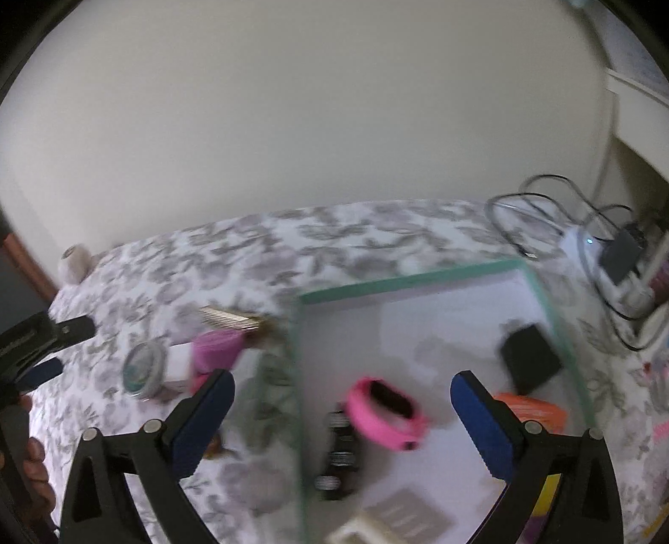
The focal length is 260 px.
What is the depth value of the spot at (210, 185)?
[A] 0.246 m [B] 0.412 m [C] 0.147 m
B
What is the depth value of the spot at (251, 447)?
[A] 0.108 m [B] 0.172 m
B
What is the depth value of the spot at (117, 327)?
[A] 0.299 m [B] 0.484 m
A
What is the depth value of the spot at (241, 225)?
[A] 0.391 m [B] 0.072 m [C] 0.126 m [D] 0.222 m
A
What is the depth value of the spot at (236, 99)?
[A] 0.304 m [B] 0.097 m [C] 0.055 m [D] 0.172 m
A
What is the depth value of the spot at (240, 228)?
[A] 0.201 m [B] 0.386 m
B
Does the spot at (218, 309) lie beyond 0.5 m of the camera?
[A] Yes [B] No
B
